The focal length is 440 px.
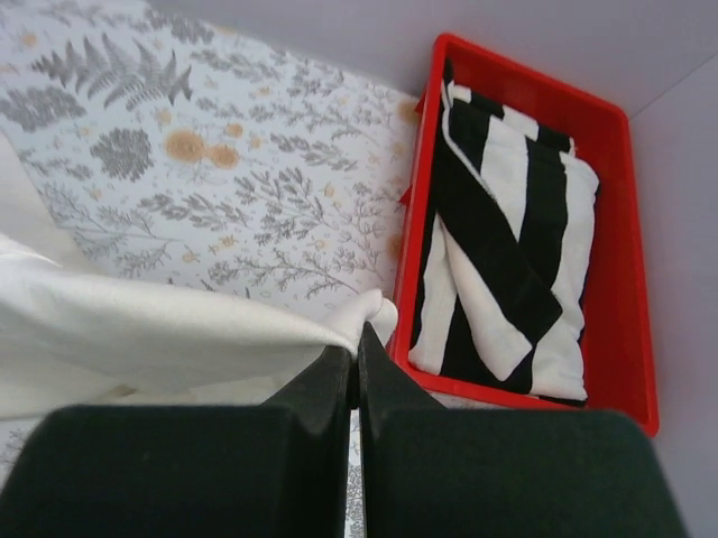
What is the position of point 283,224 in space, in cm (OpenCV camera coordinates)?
(-8.2, -5.3, 47.3)

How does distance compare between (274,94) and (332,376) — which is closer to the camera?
(332,376)

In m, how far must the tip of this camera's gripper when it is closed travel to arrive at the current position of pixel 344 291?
0.320

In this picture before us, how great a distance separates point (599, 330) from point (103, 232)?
54.2 cm

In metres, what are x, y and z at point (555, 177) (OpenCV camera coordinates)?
(0.245, -0.120, 0.547)

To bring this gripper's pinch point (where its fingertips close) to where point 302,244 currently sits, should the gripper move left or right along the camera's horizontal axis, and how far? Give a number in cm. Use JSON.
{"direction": "left", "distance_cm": 6.0}

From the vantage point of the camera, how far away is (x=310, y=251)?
0.473 meters

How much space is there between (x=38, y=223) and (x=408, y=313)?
344mm

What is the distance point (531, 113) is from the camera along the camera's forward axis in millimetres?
615

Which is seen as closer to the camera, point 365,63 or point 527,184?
point 527,184

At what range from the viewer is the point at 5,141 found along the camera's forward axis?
0.413 m

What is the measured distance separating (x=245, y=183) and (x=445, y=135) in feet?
0.745

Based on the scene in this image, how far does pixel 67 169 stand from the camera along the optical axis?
16.63 inches

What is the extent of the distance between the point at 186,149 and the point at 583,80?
509 mm

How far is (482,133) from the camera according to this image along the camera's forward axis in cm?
55.1

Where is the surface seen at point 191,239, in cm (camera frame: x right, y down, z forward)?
(-16.7, -3.4, 43.7)

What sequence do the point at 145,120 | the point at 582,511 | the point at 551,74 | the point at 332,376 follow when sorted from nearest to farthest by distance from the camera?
the point at 582,511
the point at 332,376
the point at 145,120
the point at 551,74

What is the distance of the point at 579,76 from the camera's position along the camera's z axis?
0.574 meters

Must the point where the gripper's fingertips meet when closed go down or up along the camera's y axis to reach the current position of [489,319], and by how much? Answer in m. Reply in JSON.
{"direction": "down", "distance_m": 0.029}

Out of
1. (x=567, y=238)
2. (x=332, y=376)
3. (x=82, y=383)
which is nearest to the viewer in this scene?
(x=332, y=376)

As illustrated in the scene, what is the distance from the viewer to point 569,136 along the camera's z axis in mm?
631

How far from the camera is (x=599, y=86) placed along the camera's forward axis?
58.4 centimetres

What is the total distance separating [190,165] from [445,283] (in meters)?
0.301

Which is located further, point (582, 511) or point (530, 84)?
point (530, 84)

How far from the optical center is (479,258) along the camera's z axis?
475 mm

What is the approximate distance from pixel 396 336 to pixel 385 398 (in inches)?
12.00

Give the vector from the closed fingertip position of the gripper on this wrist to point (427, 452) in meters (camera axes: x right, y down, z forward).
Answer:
(0.006, -0.006, -0.117)
